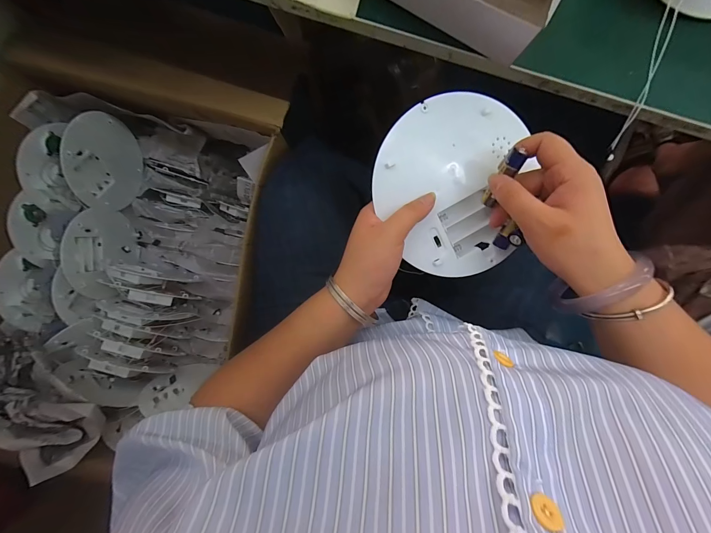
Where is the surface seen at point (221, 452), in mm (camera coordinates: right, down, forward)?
(-91, 127, 216)

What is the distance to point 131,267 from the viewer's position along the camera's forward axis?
0.514 metres

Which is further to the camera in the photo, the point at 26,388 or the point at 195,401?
the point at 26,388

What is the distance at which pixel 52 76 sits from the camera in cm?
41.1

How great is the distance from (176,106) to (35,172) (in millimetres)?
226

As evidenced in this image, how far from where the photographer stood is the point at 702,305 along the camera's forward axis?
0.494 metres

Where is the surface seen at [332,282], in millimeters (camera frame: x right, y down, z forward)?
(-19, 13, 265)

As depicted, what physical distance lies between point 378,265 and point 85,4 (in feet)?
1.857

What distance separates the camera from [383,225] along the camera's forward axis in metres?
0.252

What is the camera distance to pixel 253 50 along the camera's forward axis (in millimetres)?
459

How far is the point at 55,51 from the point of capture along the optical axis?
40.1 cm

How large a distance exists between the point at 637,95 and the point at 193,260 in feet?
2.163

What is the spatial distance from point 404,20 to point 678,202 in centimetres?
63.5

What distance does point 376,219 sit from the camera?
0.865 ft

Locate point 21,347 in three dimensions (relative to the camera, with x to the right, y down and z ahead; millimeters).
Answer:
(-474, 114, 449)

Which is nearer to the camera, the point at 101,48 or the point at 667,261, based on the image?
the point at 101,48

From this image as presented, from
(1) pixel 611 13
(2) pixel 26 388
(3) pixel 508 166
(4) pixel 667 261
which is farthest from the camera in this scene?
(4) pixel 667 261

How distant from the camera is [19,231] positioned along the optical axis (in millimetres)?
453

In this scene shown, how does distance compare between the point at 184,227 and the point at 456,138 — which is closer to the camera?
the point at 456,138

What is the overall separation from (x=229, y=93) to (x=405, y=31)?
0.859ft

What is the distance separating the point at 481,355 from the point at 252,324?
337mm

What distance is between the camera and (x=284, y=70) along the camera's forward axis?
1.520ft

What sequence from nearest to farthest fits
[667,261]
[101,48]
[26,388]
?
[101,48] → [26,388] → [667,261]
